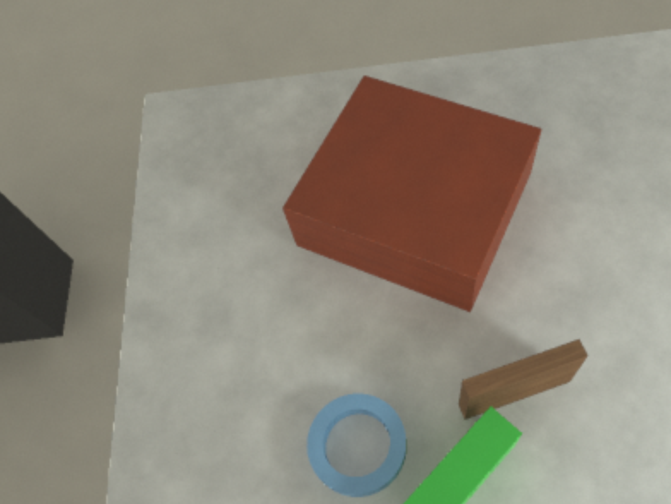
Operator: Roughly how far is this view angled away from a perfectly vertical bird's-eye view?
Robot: 31 degrees.
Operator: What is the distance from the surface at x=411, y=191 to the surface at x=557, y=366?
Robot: 27.0 cm.
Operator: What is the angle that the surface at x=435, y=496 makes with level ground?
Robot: 0 degrees.
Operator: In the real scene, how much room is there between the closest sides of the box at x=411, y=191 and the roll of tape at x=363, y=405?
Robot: 15.2 cm.
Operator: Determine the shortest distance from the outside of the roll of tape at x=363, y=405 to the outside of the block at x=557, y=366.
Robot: 7.1 cm.
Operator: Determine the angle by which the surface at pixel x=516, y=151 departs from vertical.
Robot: 90 degrees.
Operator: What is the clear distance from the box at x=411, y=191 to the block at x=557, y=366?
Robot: 10.3 cm.
